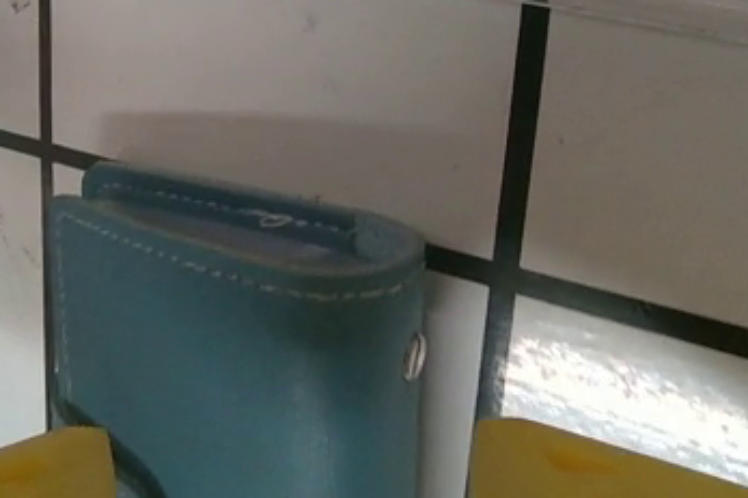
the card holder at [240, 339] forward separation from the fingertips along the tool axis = 27 mm.
